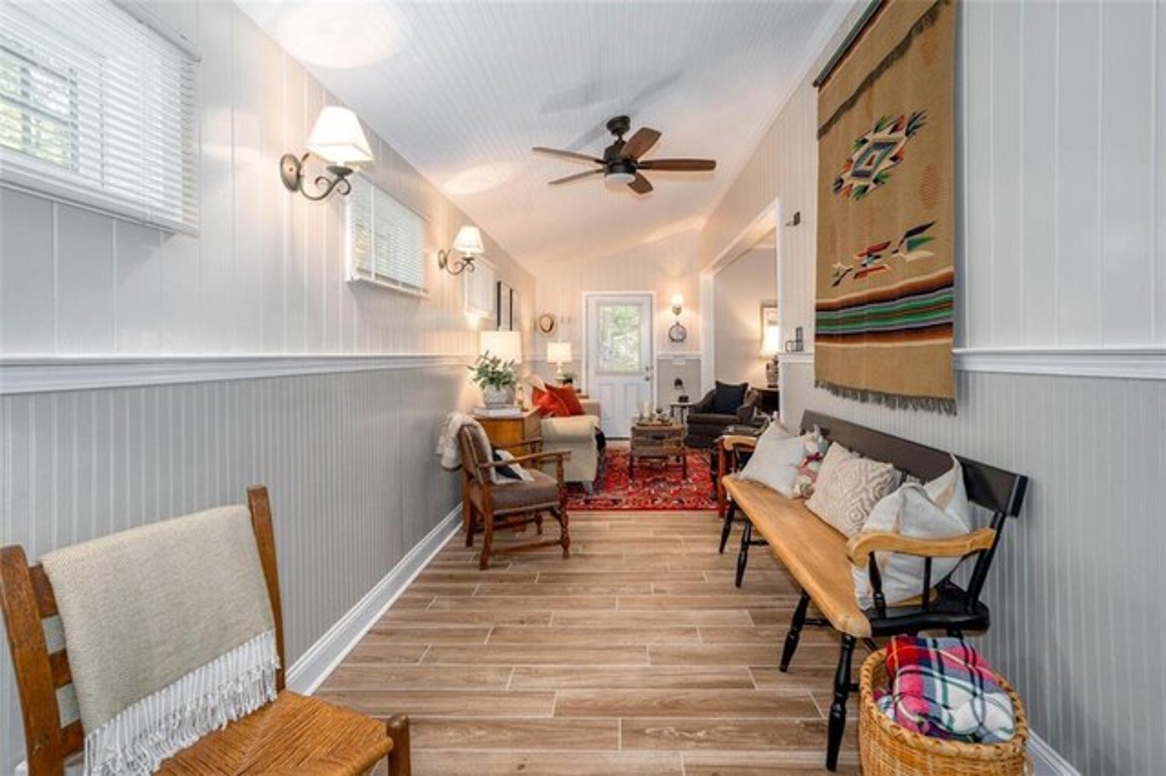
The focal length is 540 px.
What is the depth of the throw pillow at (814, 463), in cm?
280.3
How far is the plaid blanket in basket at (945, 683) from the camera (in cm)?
135.4
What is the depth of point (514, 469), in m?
3.54
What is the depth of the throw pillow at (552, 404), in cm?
530.1
